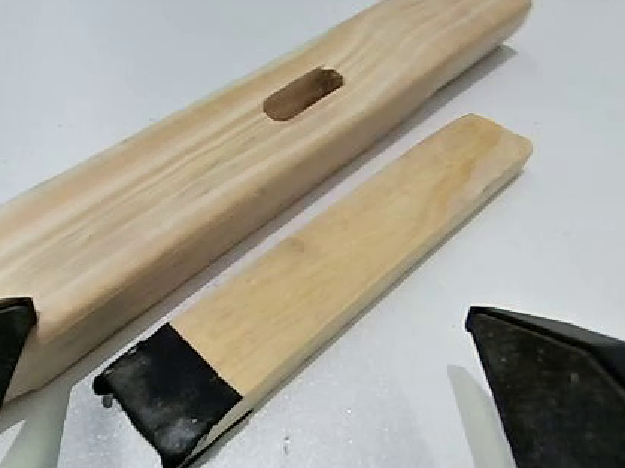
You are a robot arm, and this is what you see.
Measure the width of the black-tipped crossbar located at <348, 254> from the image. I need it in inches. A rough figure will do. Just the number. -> 1
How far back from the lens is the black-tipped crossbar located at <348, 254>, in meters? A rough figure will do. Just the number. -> 0.12
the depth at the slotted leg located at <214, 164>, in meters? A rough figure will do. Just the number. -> 0.13
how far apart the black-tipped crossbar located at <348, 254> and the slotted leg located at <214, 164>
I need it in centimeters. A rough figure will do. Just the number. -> 5
